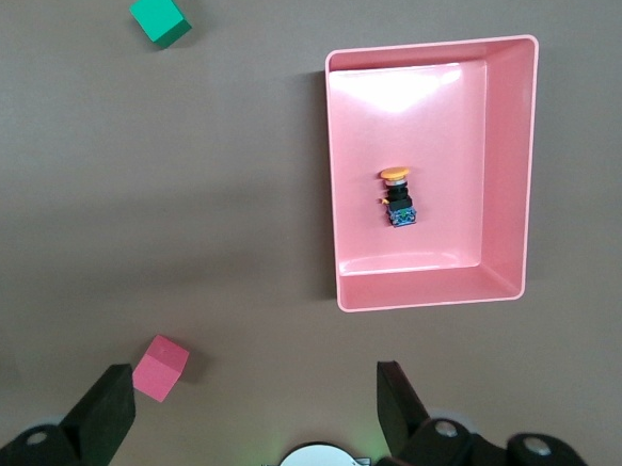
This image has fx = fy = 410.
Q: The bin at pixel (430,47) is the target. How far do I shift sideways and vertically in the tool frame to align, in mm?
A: The in-plane displacement from the gripper axis to the bin at pixel (430,47) amounts to 183 mm to the right and 218 mm up.
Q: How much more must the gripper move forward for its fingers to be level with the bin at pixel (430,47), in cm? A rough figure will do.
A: 33 cm ahead.
